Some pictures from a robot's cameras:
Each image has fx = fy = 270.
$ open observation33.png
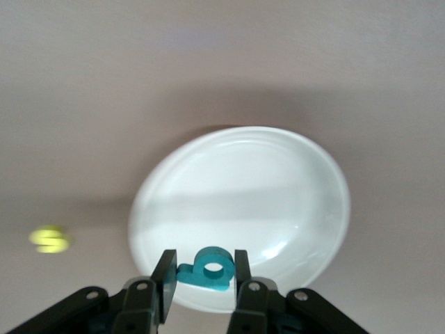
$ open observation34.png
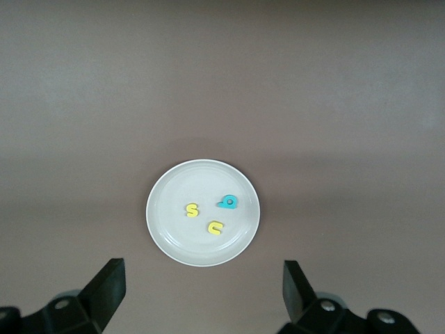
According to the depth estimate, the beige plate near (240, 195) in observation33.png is 25.3 cm from the camera.
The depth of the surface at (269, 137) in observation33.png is 22.7 cm.
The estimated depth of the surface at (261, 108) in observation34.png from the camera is 46.3 cm.
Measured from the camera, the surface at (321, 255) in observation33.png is 27.6 cm away.
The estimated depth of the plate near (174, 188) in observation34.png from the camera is 47.6 cm.
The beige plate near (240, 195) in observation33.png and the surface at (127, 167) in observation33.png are 10.4 cm apart.
